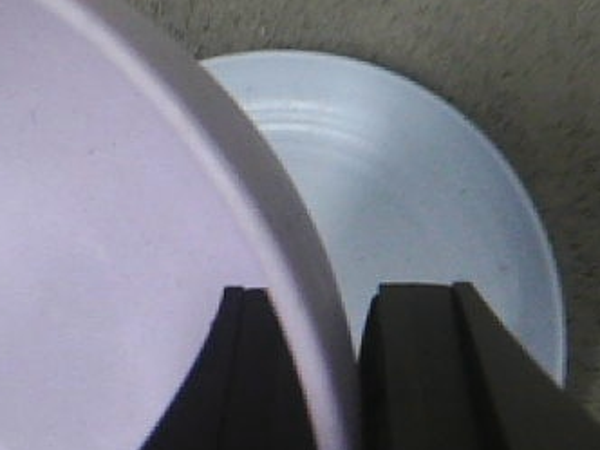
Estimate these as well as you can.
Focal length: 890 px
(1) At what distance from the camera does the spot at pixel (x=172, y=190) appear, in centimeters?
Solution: 14.0
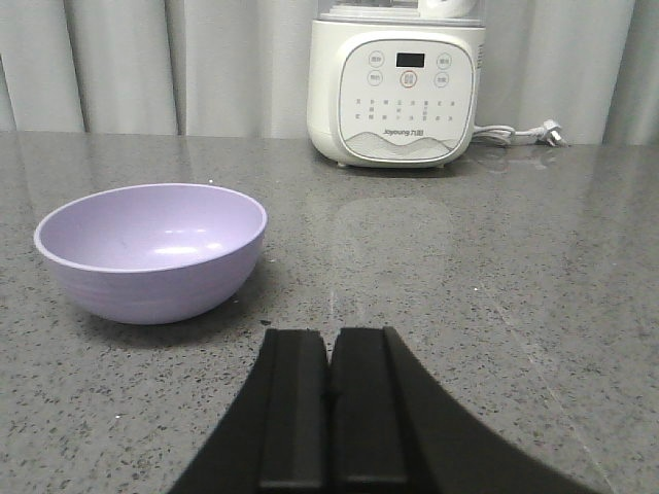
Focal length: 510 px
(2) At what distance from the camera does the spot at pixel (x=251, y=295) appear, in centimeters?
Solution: 35.2
